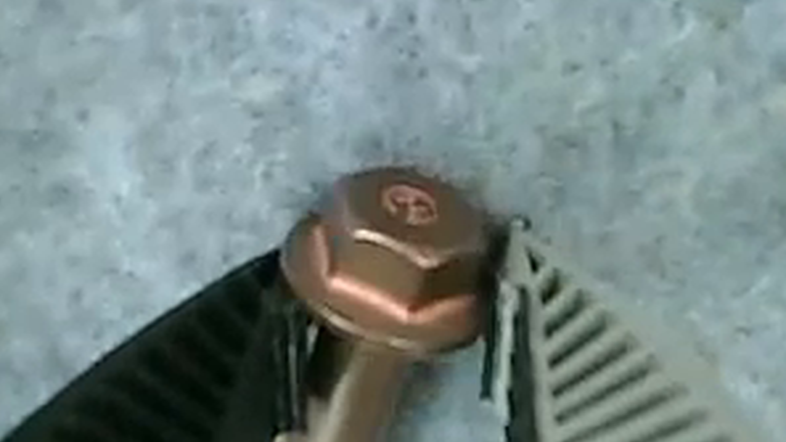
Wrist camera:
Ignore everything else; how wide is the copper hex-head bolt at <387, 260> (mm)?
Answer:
18
